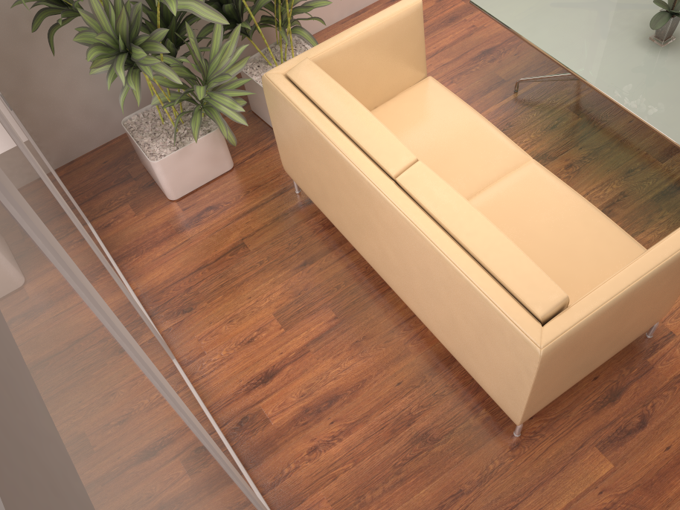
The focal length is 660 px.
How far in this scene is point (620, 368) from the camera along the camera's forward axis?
2.84 m

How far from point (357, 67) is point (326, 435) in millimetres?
1719

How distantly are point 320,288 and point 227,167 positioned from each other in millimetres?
995

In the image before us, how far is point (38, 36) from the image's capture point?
346 centimetres

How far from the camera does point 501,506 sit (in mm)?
2543

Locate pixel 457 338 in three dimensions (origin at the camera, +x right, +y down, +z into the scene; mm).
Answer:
(472, 337, 2621)

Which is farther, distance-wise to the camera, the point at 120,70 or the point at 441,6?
the point at 441,6

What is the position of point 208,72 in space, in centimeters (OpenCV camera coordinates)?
(-64, -89, 334)

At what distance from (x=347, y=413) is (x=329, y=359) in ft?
0.95

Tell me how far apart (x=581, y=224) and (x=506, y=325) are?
2.81ft

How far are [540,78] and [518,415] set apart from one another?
215 centimetres

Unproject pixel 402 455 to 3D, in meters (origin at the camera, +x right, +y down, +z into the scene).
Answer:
(0.26, 0.85, 2.71)

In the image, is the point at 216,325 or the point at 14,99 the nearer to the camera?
the point at 216,325

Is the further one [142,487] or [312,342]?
[312,342]

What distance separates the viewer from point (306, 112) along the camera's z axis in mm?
2839

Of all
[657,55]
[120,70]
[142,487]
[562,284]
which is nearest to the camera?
[142,487]

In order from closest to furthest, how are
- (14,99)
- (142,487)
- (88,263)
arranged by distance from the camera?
(142,487)
(88,263)
(14,99)

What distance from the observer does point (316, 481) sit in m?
2.69

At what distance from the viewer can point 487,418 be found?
2.77m

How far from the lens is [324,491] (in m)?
2.66

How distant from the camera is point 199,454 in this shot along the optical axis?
1.15 m

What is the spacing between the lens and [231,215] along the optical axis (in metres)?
3.62

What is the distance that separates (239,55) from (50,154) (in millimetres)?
1392
